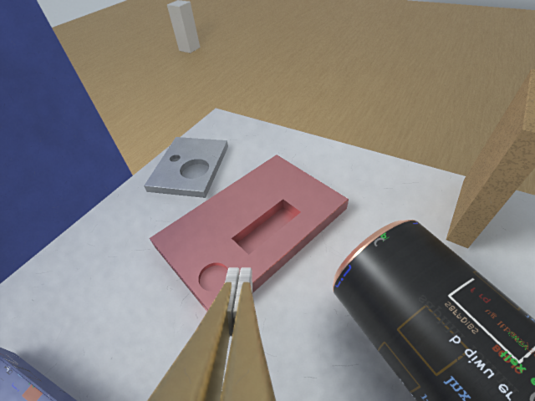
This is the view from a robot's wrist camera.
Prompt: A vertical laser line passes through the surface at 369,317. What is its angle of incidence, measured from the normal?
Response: About 75°

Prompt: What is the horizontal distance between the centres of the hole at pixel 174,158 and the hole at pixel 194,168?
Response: About 3.2 centimeters

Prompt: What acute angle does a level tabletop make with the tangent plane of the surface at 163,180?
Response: About 0°

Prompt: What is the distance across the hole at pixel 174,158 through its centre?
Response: About 1.2 centimeters

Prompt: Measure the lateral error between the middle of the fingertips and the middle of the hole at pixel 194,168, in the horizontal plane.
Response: About 17.5 centimeters

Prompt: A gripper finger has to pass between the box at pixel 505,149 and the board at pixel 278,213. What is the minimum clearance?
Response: About 8.6 centimeters

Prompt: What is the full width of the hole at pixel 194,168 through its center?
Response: About 3.2 centimeters

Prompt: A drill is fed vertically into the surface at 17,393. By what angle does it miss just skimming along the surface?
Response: About 90°

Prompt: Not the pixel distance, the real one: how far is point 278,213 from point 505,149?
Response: About 17.4 centimeters

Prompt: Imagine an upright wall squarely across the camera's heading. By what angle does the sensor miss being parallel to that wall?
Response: About 48°

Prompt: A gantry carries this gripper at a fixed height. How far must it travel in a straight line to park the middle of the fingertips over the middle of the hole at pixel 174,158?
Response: About 20.4 centimeters

